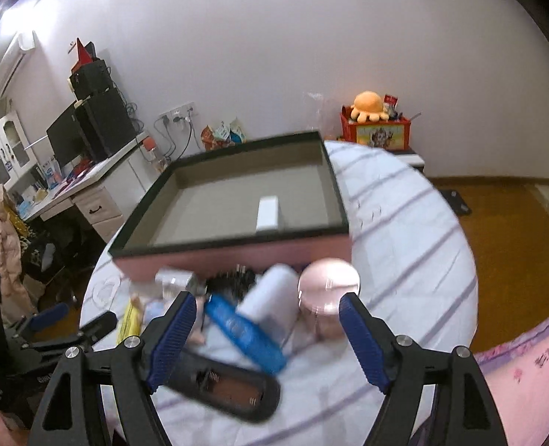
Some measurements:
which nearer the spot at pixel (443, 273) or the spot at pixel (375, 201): The spot at pixel (443, 273).
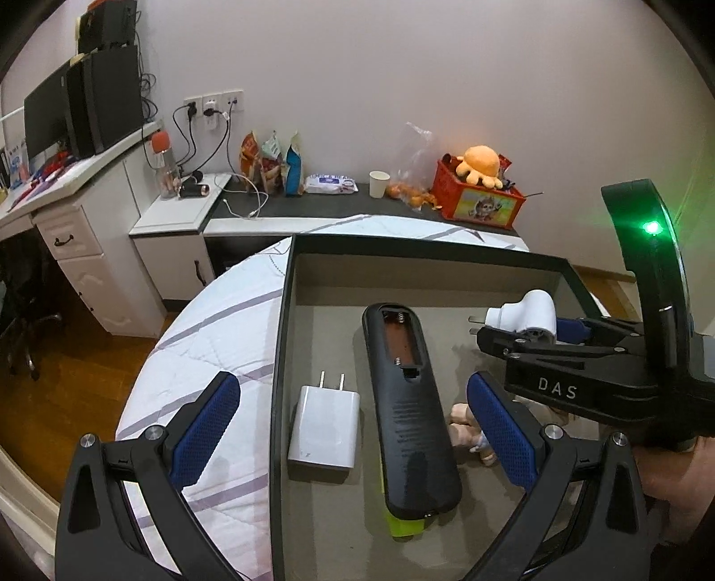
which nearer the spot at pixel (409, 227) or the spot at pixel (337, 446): The spot at pixel (337, 446).
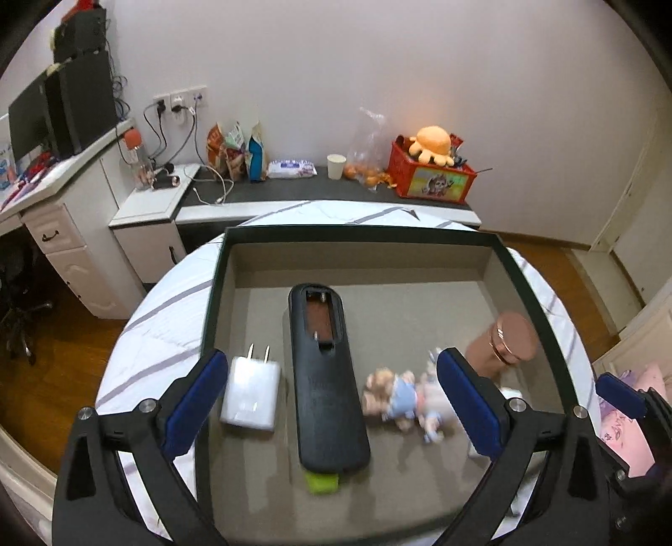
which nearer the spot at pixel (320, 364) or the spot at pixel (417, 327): The spot at pixel (320, 364).
